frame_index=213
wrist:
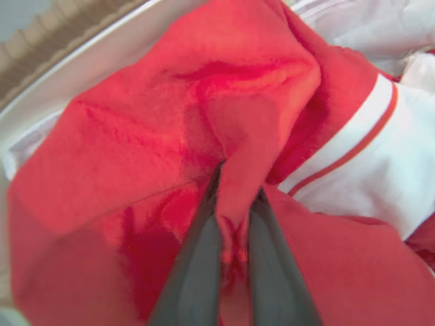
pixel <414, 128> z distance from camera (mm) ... 85
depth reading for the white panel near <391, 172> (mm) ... 88
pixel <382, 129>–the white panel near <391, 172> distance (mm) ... 20
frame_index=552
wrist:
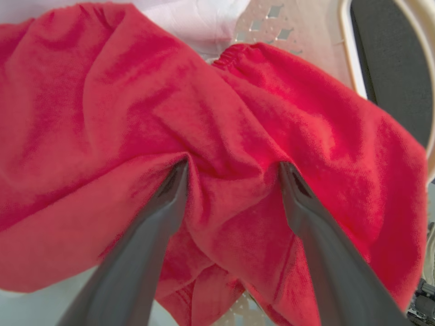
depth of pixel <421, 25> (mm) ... 77
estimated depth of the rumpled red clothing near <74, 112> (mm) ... 101
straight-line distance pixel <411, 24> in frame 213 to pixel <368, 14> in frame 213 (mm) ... 26
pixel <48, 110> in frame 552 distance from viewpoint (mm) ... 99
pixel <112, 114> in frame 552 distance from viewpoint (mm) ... 100
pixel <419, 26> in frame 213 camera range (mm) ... 117
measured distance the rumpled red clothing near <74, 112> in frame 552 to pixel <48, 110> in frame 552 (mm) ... 11
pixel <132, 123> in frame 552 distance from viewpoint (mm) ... 101
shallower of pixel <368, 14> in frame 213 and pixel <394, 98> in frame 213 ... pixel <394, 98> in frame 213
